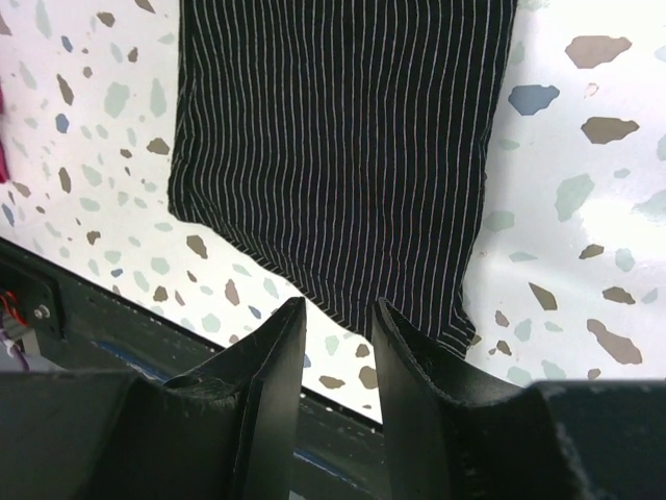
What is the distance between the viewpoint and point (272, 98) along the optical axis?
8.26 inches

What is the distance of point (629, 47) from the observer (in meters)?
0.151

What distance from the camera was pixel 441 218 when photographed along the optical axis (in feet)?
0.642

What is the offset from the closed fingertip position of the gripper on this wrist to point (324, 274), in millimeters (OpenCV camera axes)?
(-8, -8, 84)

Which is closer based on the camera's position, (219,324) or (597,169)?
(597,169)

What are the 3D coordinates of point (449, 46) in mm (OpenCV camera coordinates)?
(44, -86, 166)

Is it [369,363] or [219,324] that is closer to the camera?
[369,363]

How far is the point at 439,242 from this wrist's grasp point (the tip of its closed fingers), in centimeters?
7.5

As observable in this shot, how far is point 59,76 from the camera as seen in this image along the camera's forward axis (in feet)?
0.890

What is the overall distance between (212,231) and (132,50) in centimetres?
11.7

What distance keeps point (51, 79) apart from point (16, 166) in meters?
0.100

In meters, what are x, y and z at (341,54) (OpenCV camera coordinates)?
(0.000, -0.092, 0.186)

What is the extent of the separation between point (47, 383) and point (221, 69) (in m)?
0.215

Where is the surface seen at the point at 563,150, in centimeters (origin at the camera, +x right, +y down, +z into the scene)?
(9.5, -4.5, 17.3)

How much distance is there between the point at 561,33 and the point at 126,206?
28.4 centimetres

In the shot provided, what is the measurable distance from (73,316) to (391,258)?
33.2cm

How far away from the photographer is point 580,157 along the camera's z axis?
0.171 meters

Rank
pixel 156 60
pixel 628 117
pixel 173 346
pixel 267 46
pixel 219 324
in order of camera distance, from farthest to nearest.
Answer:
pixel 173 346 → pixel 219 324 → pixel 156 60 → pixel 267 46 → pixel 628 117

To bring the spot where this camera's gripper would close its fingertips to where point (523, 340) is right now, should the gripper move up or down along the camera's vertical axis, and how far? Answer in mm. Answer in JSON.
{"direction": "down", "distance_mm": 26}

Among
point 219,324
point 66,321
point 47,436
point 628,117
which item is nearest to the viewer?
point 47,436

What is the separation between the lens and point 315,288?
0.787ft

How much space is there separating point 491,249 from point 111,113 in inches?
9.87

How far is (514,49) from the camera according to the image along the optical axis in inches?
6.50

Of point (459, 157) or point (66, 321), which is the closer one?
point (459, 157)

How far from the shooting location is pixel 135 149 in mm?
270

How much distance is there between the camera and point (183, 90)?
227mm

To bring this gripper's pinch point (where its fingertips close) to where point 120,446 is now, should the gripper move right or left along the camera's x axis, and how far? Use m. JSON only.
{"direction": "left", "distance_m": 0.017}
